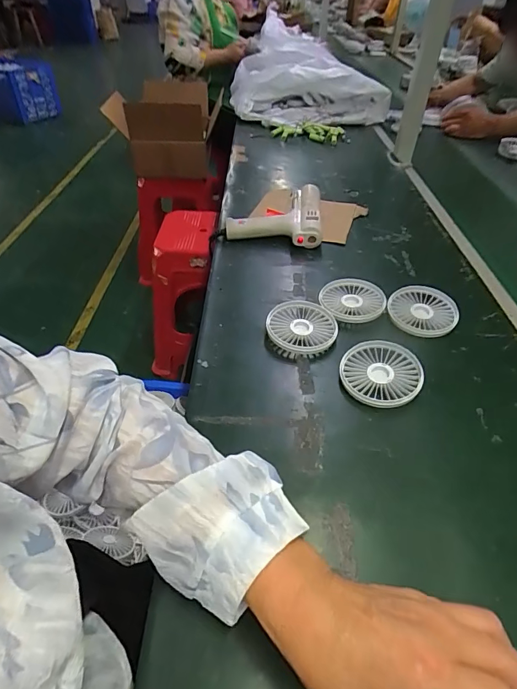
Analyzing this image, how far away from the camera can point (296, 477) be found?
386 mm

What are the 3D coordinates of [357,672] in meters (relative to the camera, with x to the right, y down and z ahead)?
(0.054, 0.177, 0.224)

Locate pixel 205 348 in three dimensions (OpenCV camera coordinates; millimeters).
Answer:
(-65, 4, 510)

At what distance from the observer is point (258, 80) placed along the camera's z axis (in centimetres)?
120.8

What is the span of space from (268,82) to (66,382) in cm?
120.4

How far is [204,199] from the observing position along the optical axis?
5.080 feet

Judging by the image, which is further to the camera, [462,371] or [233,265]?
[233,265]

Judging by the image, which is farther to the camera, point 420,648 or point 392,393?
point 392,393

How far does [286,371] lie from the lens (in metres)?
0.488

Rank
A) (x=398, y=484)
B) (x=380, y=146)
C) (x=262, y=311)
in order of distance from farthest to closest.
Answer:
(x=380, y=146) → (x=262, y=311) → (x=398, y=484)

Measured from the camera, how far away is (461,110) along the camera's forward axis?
4.047ft

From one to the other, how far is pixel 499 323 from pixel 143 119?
120.8 cm

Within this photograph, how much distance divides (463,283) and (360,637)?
1.748ft

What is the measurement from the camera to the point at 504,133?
4.095 feet

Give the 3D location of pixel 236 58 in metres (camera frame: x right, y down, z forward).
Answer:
(-0.077, -1.008, 1.460)

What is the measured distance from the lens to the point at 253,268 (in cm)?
65.7

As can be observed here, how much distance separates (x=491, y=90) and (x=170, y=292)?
56.61 inches

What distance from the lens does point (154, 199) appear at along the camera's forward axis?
63.66 inches

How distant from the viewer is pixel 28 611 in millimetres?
238

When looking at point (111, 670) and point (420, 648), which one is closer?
point (420, 648)

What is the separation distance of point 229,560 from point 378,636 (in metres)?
0.097

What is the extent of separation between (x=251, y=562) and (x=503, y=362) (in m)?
0.392

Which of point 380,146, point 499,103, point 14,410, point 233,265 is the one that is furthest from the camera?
point 499,103
